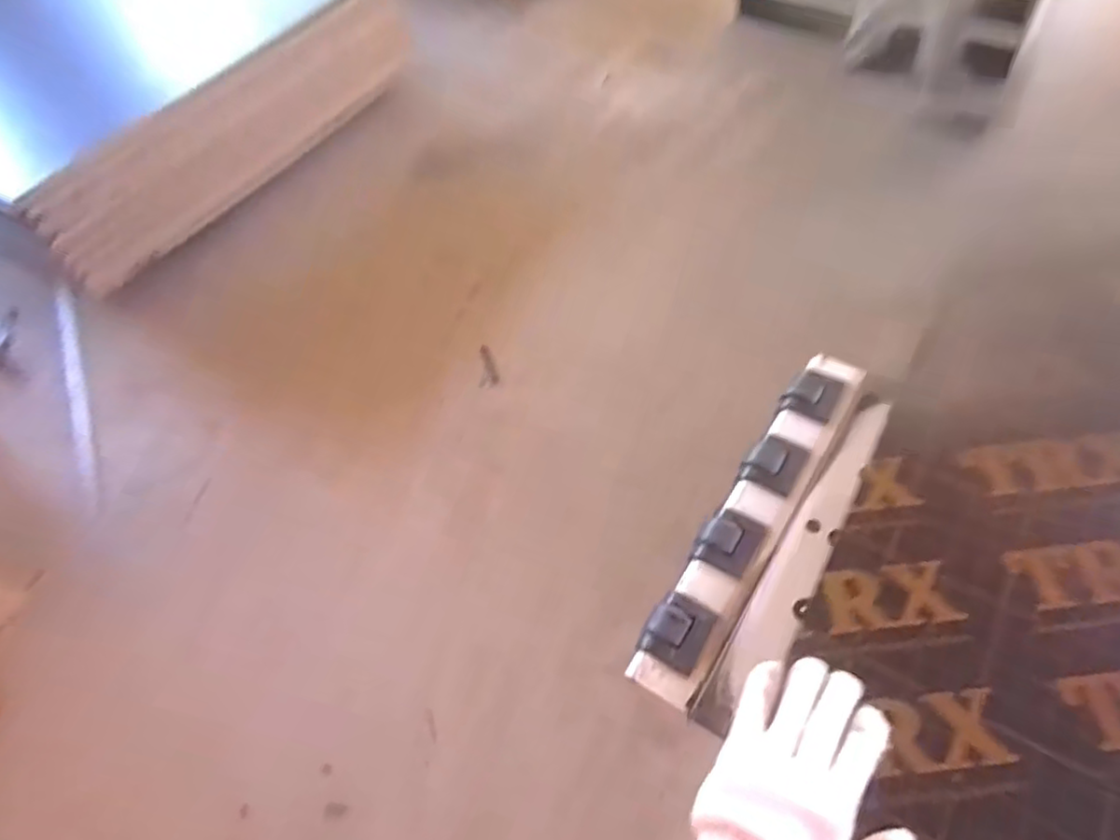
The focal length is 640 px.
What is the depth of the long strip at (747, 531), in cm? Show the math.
Edges: (866, 371), (667, 703)
Real span ~ 36.8 cm
Apparent span = sqrt((866 - 667)**2 + (703 - 371)**2) = 387 px
Depth = focal length * real span / apparent span = 640 * 36.8 / 387 = 60.9 cm
